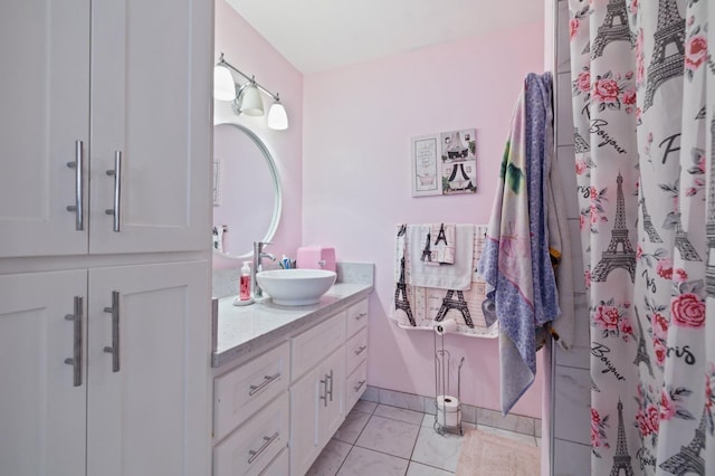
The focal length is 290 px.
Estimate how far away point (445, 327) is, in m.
1.757
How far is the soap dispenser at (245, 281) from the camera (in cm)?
145.2
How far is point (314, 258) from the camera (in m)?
1.999
